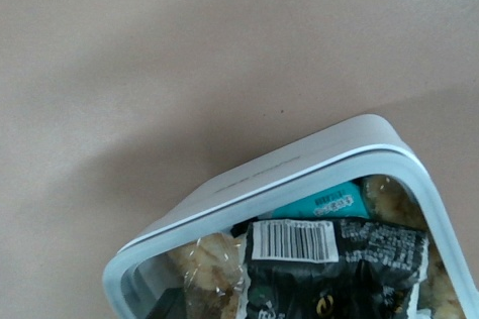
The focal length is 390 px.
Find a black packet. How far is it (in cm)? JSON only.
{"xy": [305, 267], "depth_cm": 15.4}
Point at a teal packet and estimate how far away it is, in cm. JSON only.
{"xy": [342, 201], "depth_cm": 16.9}
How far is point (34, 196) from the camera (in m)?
0.314
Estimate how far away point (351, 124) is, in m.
0.229
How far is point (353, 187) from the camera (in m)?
0.168
